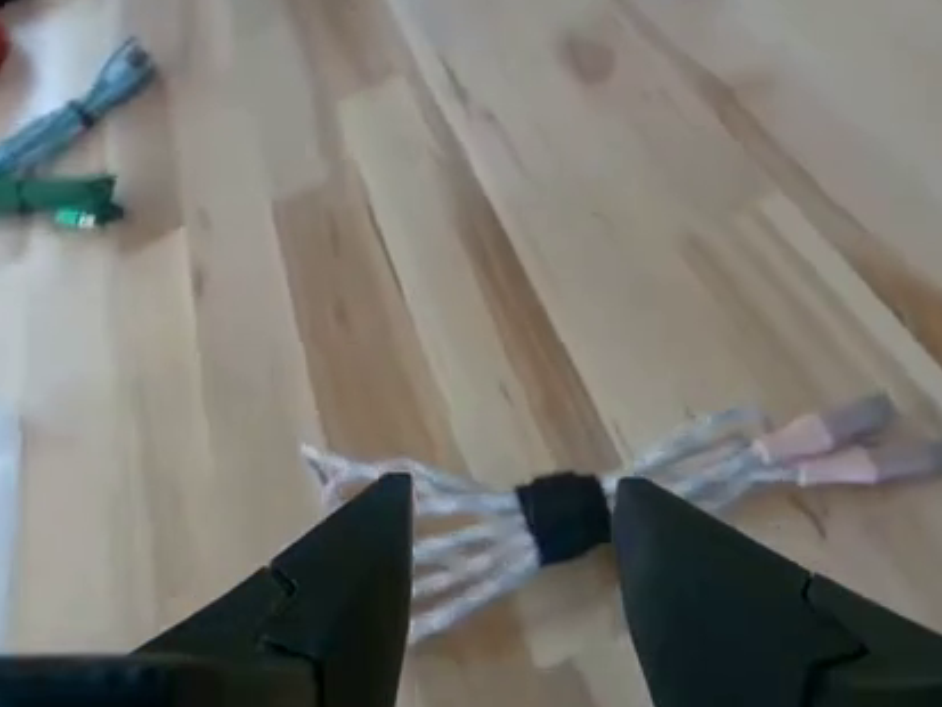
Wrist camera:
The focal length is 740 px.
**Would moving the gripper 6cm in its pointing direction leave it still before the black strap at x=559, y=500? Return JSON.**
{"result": true}

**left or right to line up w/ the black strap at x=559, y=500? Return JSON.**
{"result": "right"}

